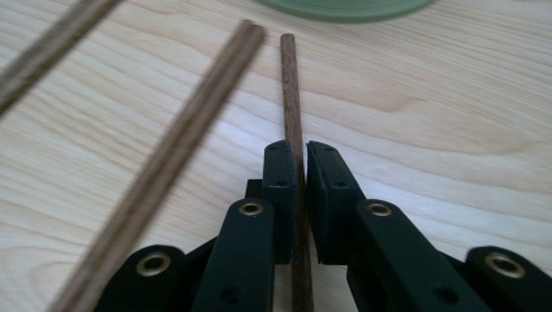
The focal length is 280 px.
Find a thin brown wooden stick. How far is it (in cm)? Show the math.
Position in the image: (108, 254)
Opposite edges: (147, 162), (173, 180)
Apparent size = sqrt((173 - 147)**2 + (180 - 162)**2) = 32 px
True size ~ 1.2 cm
Distance from the camera = focal length * true size / apparent size = 280 * 1.2 / 32 = 10.5 cm
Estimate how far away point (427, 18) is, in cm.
15.2
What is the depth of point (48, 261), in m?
0.10
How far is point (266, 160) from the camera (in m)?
0.09
